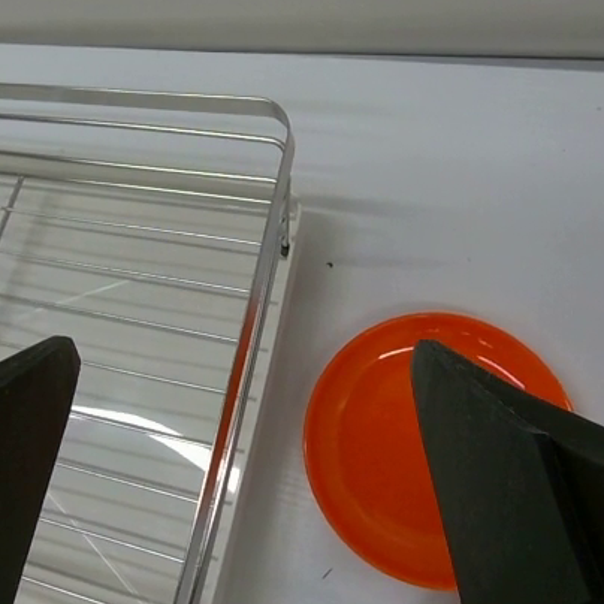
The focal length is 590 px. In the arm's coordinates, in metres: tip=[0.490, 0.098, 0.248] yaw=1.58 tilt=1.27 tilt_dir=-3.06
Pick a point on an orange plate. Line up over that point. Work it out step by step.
Orange plate: pixel (368, 474)
Where the gripper would land: (336, 444)
Error right in the image: about 0.018 m
Error up in the image: about -0.016 m
Image right, in the arm's axes = (cos(yaw), sin(yaw)) = (cos(1.58), sin(1.58)) = (-0.009, 1.000)
Image up, in the arm's axes = (-sin(yaw), cos(yaw)) = (-1.000, -0.009)
Move = error right * image right + error up * image up = 0.018 * (-0.009, 1.000) + (-0.016) * (-1.000, -0.009) = (0.016, 0.018) m
Goal = tip + move = (0.490, 0.098) + (0.016, 0.018) = (0.506, 0.116) m
Distance to move = sqrt(0.016^2 + 0.018^2) = 0.024 m
Already lined up (within 0.02 m)? 0.024 >= 0.02, so no
